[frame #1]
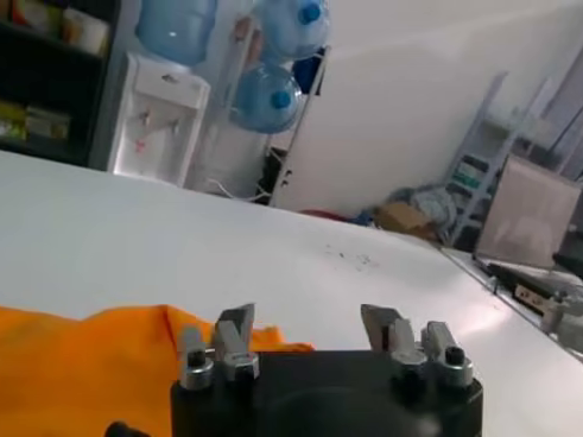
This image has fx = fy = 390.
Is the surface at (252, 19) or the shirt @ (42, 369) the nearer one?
shirt @ (42, 369)
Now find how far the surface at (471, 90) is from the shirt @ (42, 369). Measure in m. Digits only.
2.7
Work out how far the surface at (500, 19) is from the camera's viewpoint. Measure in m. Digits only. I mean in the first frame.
2.3
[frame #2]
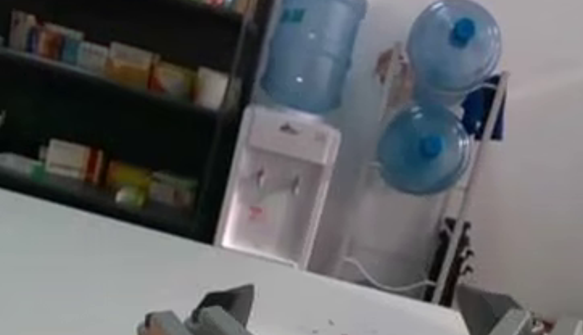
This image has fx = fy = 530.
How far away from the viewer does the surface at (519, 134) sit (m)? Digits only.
1.9
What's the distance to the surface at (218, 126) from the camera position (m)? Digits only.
1.7
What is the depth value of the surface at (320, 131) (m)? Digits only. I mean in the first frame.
2.2
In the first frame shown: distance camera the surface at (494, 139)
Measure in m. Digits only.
2.7
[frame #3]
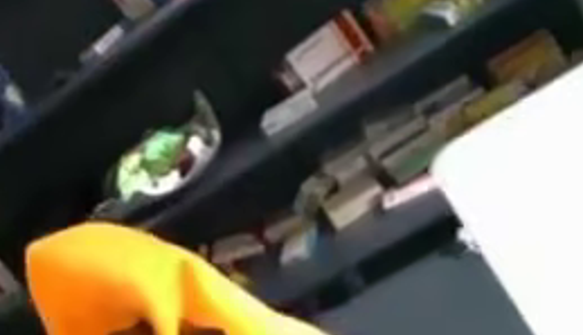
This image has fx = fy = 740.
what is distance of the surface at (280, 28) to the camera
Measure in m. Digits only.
1.8
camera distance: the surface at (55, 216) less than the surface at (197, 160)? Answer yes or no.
No
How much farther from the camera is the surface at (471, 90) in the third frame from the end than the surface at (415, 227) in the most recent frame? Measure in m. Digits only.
0.8
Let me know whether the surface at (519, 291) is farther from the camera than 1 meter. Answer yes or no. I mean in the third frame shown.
No
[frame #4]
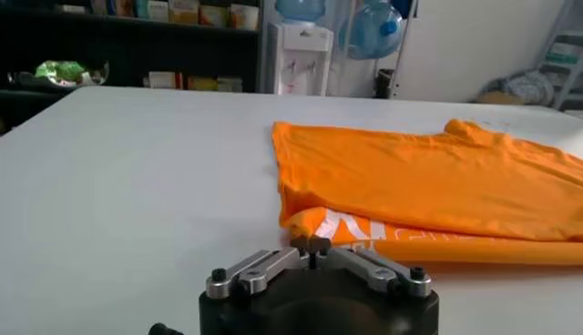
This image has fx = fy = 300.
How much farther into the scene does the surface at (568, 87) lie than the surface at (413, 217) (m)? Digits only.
1.8
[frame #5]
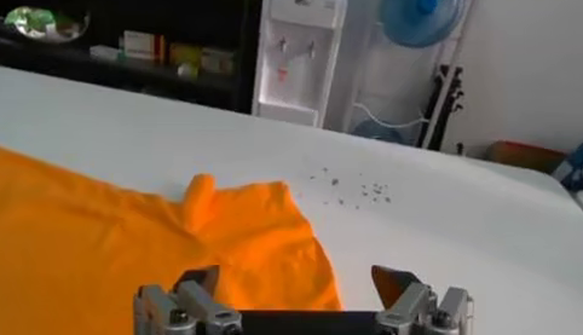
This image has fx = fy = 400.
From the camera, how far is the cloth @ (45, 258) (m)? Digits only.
0.3
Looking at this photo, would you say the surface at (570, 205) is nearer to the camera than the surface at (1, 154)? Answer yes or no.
No
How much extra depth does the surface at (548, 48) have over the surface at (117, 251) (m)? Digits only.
1.4
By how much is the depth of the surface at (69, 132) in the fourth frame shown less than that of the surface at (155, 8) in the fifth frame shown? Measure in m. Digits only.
1.4
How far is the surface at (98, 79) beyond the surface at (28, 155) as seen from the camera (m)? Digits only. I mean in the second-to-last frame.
1.3
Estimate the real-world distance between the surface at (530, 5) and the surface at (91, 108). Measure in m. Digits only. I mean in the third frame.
1.1
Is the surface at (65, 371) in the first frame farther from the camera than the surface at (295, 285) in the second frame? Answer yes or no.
No
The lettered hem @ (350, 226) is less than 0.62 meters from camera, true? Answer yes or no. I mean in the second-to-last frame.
Yes
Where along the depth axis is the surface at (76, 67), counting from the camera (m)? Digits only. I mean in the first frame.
1.6
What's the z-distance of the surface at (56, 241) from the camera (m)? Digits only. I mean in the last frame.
0.4
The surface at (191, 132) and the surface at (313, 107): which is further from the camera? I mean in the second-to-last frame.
surface at (313, 107)
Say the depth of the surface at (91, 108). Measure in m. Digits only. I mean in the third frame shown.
1.9
